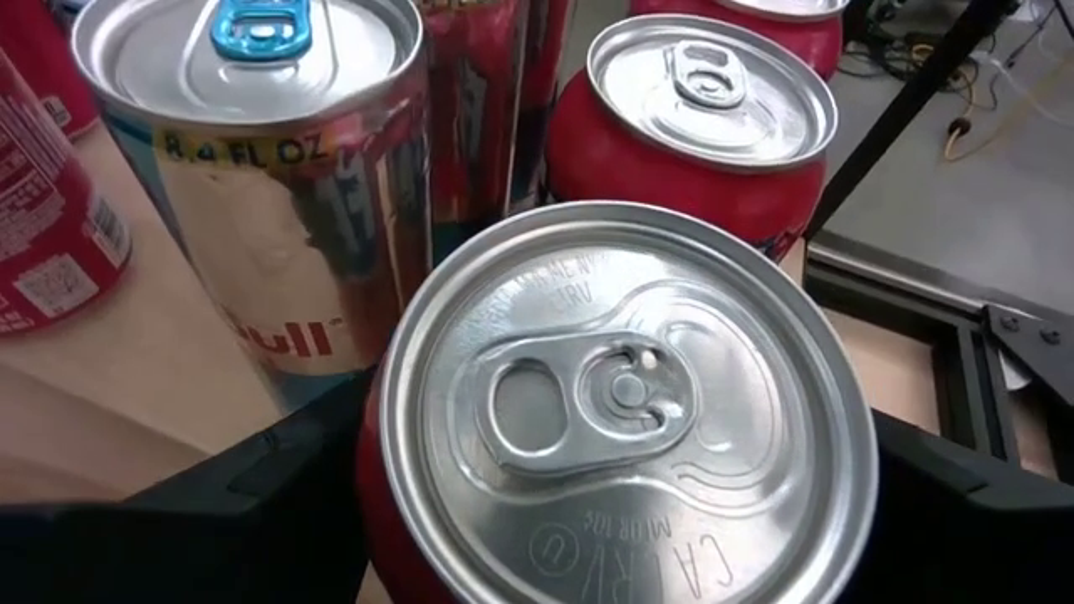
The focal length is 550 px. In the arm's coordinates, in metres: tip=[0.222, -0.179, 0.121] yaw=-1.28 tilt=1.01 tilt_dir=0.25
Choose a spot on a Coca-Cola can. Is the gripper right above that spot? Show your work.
Coca-Cola can: at (64, 235)
Where the gripper would land: (584, 389)
Error right in the picture ≈ -0.160 m
Error up in the picture ≈ 0.069 m
Picture right, in the arm's axes = (cos(yaw), sin(yaw)) = (cos(-1.28), sin(-1.28)) = (0.287, -0.958)
Picture up, in the arm's axes = (-sin(yaw), cos(yaw)) = (0.958, 0.287)
Move = error right · picture right + error up · picture up = -0.160 · (0.287, -0.958) + 0.069 · (0.958, 0.287) = (0.020, 0.173) m
Goal = tip + move = (0.222, -0.179) + (0.020, 0.173) = (0.242, -0.006) m
Distance to move = √(0.020² + 0.173²) = 0.174 m
Lined up (within 0.02 m)? 0.174 ≥ 0.02, so no
